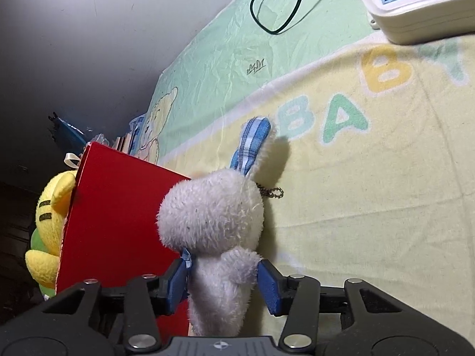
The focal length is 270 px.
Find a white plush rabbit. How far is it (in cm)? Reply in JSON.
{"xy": [213, 239], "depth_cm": 13.4}
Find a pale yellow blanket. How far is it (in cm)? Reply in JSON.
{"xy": [381, 196], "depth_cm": 12.7}
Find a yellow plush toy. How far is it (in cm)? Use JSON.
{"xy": [51, 225], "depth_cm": 18.7}
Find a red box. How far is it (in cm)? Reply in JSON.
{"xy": [115, 218], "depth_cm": 21.1}
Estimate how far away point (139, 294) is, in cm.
8.1
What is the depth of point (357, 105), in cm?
15.3
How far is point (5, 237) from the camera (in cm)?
192.1
